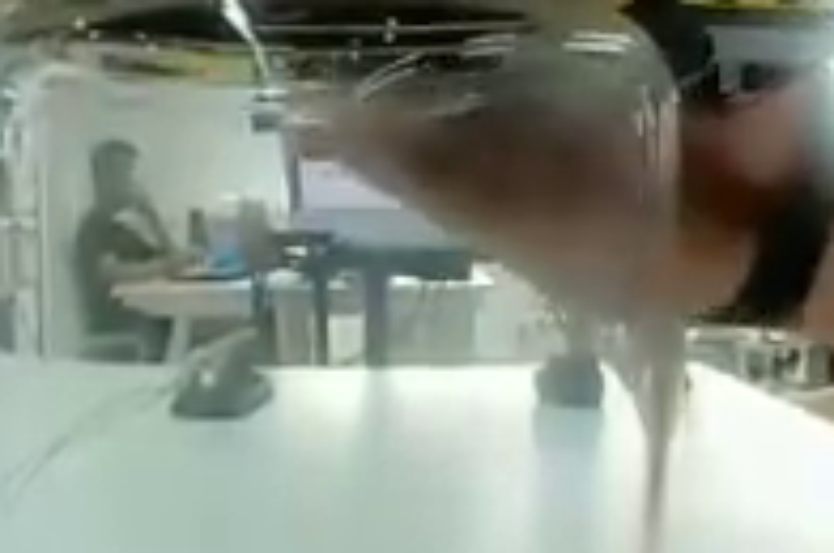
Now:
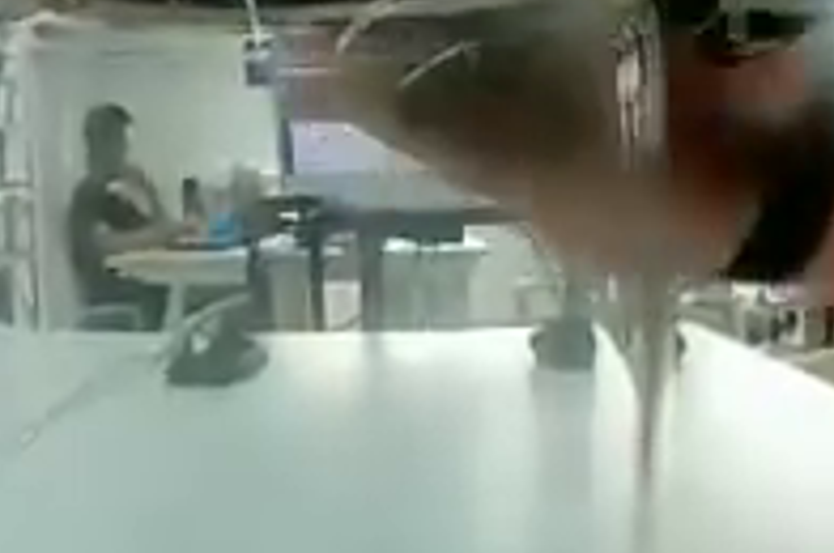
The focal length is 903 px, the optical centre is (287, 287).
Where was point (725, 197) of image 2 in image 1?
[725, 240]
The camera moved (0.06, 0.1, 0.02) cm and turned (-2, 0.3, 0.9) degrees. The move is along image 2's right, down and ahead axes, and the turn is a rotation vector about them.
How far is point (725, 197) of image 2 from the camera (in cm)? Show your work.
Same point in image 1: (725, 240)
Lens distortion: too large to triangulate
Depth ≈ 20.6 cm
